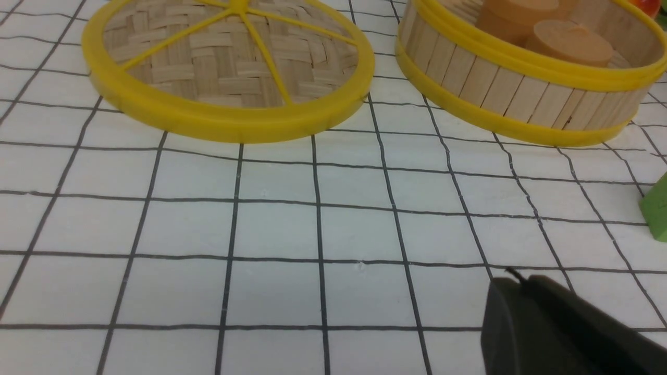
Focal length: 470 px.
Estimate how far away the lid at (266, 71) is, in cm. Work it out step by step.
Real size: about 19.6 cm
Opposite edges: (89, 71), (373, 71)
Size in the image = 373 - 89 = 284 px
Depth = focal length * real size / size in the image = 470 * 19.6 / 284 = 32.4 cm
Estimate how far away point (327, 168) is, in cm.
30.2
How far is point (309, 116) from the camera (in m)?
0.31
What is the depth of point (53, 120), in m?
0.29
